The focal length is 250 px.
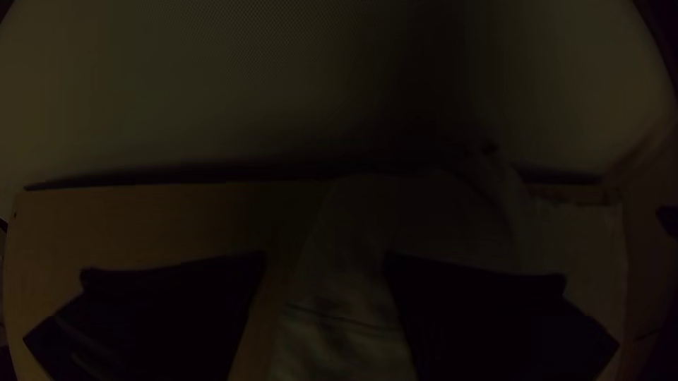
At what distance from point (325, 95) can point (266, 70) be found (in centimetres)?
3.8

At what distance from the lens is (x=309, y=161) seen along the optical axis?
177 mm

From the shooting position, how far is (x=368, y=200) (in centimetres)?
14.0

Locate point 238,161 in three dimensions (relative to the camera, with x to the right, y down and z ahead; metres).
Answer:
(-0.061, -0.023, 0.167)

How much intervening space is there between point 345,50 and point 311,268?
12.0 centimetres

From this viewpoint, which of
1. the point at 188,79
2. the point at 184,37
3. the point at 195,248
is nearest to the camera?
the point at 184,37

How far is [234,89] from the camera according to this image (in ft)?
0.40

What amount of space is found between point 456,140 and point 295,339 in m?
0.19

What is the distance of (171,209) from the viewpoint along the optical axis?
0.14m

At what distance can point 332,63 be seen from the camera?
11.8 centimetres

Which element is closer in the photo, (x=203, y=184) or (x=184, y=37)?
(x=184, y=37)

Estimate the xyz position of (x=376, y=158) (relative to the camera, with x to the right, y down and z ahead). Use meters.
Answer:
(0.040, -0.027, 0.182)

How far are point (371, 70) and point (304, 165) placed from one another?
0.275 ft

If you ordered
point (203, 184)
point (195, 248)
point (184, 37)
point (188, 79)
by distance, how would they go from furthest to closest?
point (203, 184) > point (195, 248) > point (188, 79) > point (184, 37)

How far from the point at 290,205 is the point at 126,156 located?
139mm

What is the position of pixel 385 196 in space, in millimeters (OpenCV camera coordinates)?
(36, 2, 141)

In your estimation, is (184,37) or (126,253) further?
(126,253)

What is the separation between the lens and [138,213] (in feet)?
0.45

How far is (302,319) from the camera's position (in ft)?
0.38

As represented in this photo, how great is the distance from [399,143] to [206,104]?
5.40 inches

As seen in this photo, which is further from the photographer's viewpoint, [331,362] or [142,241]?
[142,241]

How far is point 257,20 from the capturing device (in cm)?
9.3

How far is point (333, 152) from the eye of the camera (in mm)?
174
